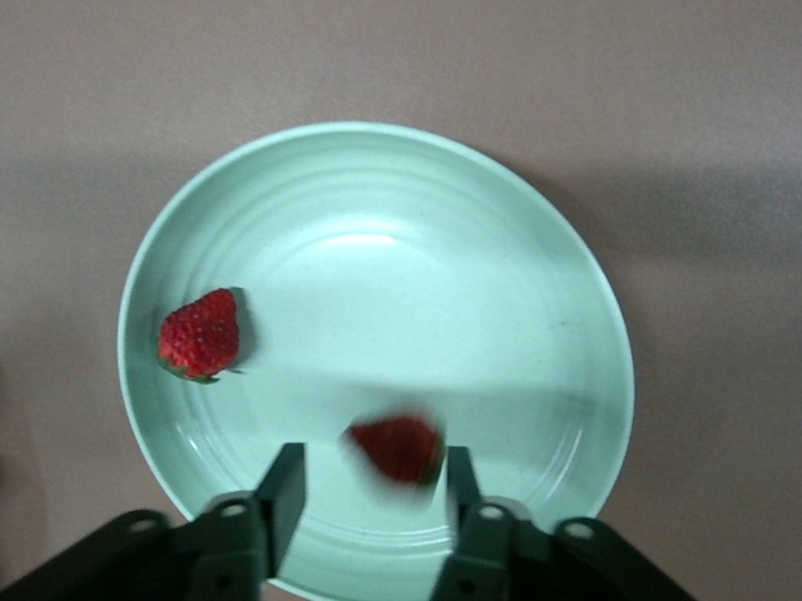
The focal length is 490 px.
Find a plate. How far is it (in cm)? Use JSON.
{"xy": [399, 269], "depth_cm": 19.1}
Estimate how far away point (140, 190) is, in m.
0.206
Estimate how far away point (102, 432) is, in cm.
24.3
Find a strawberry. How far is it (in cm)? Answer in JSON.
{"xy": [198, 337], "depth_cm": 18.7}
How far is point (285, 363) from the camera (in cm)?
20.9
